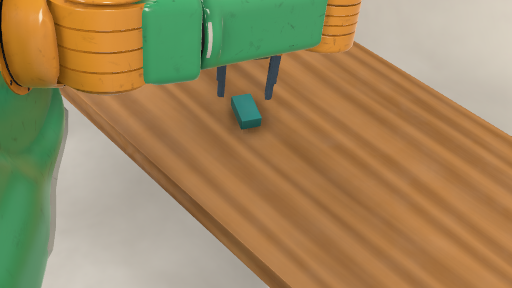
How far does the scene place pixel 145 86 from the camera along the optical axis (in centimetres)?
85.3

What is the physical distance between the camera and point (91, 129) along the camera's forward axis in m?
1.776

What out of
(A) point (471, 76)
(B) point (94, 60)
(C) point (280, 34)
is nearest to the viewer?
(B) point (94, 60)

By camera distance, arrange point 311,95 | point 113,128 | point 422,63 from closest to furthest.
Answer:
point 113,128, point 311,95, point 422,63

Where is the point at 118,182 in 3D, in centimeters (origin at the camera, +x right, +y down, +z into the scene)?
(-45.9, 12.9, 164.0)

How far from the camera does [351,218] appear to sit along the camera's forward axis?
720mm

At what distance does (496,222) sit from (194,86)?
53.5 centimetres

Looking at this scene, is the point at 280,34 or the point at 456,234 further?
the point at 456,234

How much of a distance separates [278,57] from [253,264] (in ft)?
1.022

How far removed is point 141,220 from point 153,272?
7.26 inches

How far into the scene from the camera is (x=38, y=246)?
1.154ft

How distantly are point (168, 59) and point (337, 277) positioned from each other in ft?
1.372

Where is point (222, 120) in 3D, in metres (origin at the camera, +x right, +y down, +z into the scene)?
(-0.056, -0.039, 0.820)

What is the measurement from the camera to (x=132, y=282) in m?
1.421

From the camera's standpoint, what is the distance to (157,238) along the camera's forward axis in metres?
1.521

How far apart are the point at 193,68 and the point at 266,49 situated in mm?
76

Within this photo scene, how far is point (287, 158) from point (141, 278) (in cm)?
84.0

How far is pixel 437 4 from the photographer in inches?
52.18

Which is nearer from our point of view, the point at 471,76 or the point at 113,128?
the point at 113,128

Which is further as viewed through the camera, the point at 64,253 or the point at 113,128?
the point at 64,253

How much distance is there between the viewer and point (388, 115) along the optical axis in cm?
87.0

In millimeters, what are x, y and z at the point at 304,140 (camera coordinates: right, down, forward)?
(80, -6, 810)

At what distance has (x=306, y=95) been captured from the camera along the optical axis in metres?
0.882
